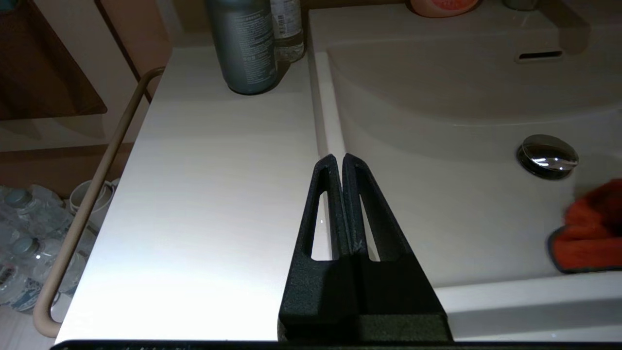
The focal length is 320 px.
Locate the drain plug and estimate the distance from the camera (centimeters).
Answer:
(547,155), 40.4 centimeters

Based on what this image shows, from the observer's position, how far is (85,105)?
591 mm

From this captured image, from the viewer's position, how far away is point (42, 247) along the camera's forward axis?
643mm

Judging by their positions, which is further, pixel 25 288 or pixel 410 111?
pixel 25 288

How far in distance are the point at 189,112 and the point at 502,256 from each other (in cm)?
40.8

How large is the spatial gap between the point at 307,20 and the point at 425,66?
0.632 ft

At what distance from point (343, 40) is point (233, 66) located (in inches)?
5.91

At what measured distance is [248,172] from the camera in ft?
1.152

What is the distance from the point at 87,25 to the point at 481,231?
0.627 meters

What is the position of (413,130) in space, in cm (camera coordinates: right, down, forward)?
(14.8, -7.5, 45.5)

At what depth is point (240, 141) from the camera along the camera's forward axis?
381 mm

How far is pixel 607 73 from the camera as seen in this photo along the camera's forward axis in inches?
17.23

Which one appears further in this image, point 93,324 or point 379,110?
point 379,110

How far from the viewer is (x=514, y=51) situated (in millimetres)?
426

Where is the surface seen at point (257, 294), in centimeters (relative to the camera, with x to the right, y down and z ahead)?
(-4.6, 9.5, 26.5)

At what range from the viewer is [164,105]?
1.393 ft

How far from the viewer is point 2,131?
2.145 feet

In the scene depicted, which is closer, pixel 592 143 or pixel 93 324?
pixel 93 324
